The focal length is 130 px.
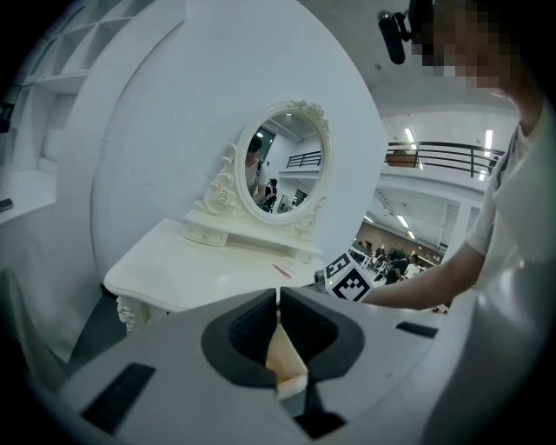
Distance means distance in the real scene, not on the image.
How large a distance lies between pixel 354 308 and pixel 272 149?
0.717m

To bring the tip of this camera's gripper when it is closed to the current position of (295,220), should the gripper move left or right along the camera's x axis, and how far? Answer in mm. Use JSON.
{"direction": "right", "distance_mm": 111}

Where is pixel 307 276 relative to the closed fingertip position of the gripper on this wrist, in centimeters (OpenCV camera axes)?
(14.0, 19.6, 47.4)

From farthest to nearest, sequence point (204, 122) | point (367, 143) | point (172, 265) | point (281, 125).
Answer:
1. point (367, 143)
2. point (281, 125)
3. point (204, 122)
4. point (172, 265)

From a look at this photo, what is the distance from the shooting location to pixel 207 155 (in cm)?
53.3

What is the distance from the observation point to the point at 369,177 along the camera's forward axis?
3.177ft

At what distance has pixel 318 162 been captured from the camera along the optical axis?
29.76 inches

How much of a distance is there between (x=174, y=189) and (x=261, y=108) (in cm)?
58.3

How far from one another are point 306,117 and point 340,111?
31.1 cm

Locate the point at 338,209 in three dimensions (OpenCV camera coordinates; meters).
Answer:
(0.459, -0.101, 0.905)

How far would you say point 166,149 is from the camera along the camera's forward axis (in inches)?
17.92

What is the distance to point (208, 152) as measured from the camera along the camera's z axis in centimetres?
53.1

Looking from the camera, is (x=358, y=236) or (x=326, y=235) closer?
(x=326, y=235)

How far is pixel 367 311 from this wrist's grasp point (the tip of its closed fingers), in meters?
0.069

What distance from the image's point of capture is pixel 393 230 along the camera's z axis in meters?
3.915

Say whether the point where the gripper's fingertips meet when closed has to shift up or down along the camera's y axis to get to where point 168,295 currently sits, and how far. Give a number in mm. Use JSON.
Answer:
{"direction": "down", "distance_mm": 106}

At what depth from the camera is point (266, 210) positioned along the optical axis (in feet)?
2.335

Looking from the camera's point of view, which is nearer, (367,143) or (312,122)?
(312,122)

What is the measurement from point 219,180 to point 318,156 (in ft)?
1.948

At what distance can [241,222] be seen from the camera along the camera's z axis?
2.117 ft

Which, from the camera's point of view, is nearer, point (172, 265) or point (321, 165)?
point (172, 265)

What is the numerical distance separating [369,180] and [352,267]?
1146 millimetres

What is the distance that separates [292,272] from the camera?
57.6cm

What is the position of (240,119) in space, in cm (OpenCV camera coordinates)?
(-16.9, -50.1, 52.4)

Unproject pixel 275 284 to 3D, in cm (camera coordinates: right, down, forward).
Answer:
(0.1, 21.5, 44.0)

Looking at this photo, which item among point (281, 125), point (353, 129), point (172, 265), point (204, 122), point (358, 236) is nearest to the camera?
point (172, 265)

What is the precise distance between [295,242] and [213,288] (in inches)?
20.53
